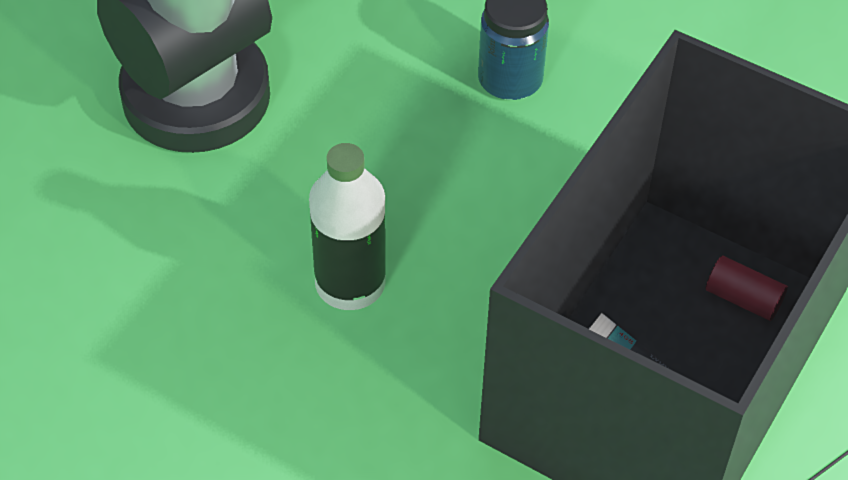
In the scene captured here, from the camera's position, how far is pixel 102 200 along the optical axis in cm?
154.2

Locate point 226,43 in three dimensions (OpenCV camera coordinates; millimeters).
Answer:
(-175, -174, 1503)

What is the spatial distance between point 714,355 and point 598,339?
28.1 cm

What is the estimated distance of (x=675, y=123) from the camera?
1.447m

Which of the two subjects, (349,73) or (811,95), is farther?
(349,73)

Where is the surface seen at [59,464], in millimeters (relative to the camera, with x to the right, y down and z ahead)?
(-296, 183, 1382)

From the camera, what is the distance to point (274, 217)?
153.3cm

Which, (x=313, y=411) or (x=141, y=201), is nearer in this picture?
(x=313, y=411)

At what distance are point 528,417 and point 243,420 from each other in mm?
245

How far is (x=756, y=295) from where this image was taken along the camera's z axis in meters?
1.450

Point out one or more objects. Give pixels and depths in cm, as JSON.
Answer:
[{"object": "jar", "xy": [513, 47], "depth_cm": 155.2}, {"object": "cylinder", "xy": [746, 288], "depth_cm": 145.3}]

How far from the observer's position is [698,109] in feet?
4.654

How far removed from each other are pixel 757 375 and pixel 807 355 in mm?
261

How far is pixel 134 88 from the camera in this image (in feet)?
5.170

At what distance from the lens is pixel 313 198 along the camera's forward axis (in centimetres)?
138.8

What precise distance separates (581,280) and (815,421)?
227mm

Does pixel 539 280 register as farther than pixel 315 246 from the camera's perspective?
No

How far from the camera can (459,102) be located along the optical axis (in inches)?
63.65
